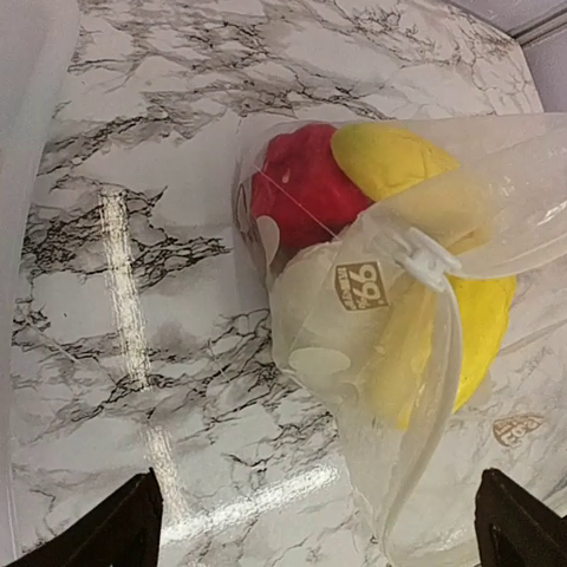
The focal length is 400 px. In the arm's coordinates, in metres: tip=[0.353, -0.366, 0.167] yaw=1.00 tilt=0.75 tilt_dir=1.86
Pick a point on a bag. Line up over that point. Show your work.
Bag: at (516, 327)
Spot straight below the gripper: (184, 406)
Offset right in the picture ≈ 0.356 m
Offset up in the picture ≈ 0.045 m
Picture right, in the arm's axes = (cos(yaw), sin(yaw)) = (cos(1.00), sin(1.00)) = (0.540, 0.841)
Picture up, in the arm's axes = (-sin(yaw), cos(yaw)) = (-0.841, 0.540)
Move = offset right × picture right + offset up × picture up = 0.356 × (0.540, 0.841) + 0.045 × (-0.841, 0.540) = (0.154, 0.324) m
Target = tip + move = (0.353, -0.366) + (0.154, 0.324) = (0.507, -0.042) m
Length of the move = √(0.154² + 0.324²) = 0.359 m
Lined up to begin with (within 0.02 m)? 0.359 ≥ 0.02, so no
